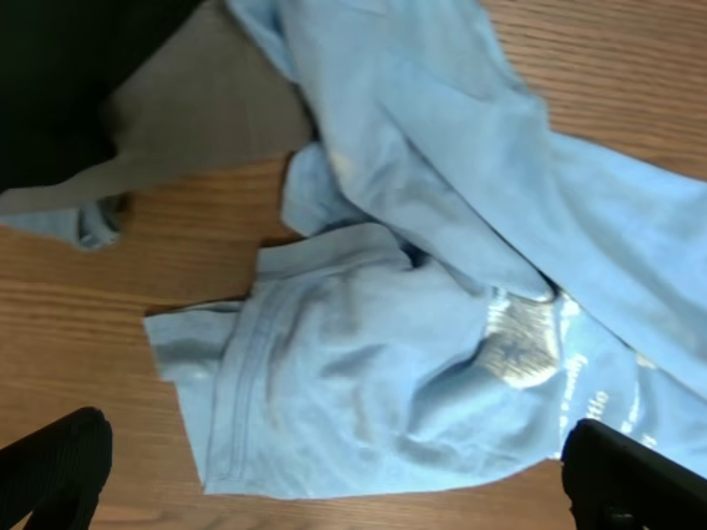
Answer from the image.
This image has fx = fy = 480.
**Range to the spot at (461, 427)?
(a) 0.18 meters
(b) 0.11 meters
(c) 0.32 meters**
(c)

**is the spot at (479, 139) more distant from the lens than the spot at (65, 407)
(a) No
(b) Yes**
(a)

**Work out whether the spot at (92, 49) or the spot at (526, 433) is the more distant one.
(a) the spot at (526, 433)
(b) the spot at (92, 49)**
(a)

**What's the distance from my viewpoint to the spot at (651, 228)?
(a) 0.71 meters
(b) 0.29 meters
(c) 0.45 meters**
(b)

**distance from camera to the spot at (298, 261)?
(a) 0.49 meters
(b) 0.27 meters**
(b)

